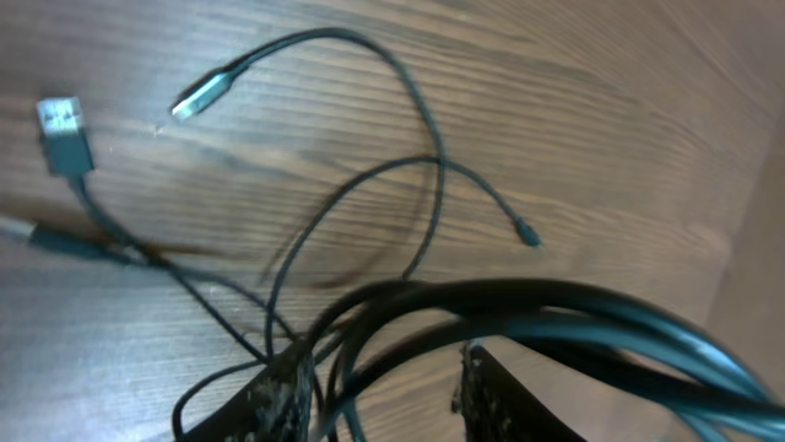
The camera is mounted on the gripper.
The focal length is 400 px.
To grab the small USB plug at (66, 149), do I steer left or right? For the small USB plug at (66, 149), it's left.
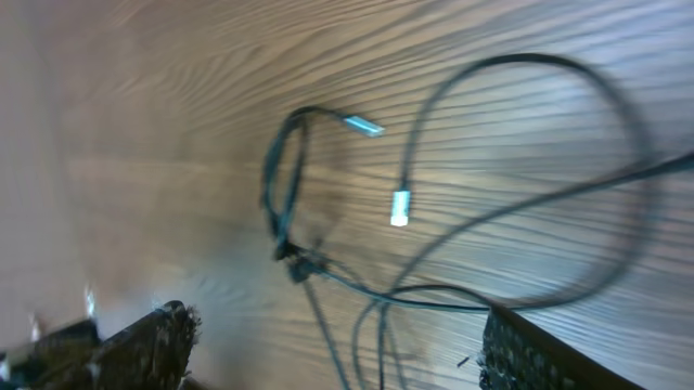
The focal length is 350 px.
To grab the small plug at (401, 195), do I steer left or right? For the small plug at (401, 195), it's right.
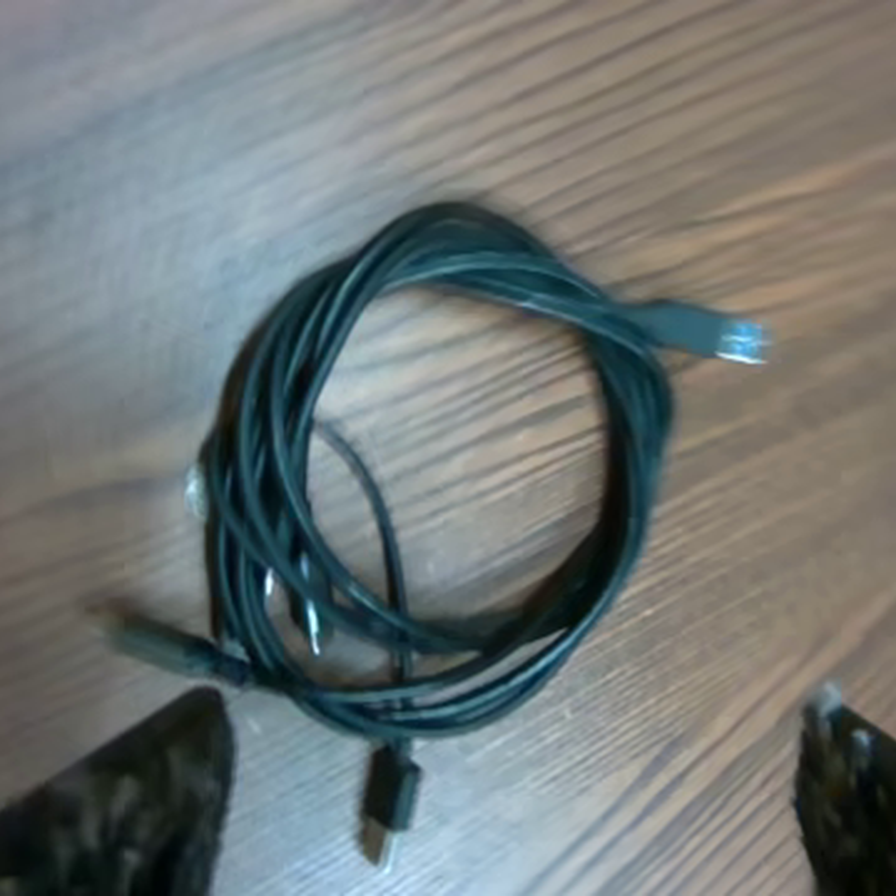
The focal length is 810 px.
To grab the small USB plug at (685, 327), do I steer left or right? For the small USB plug at (685, 327), it's right.
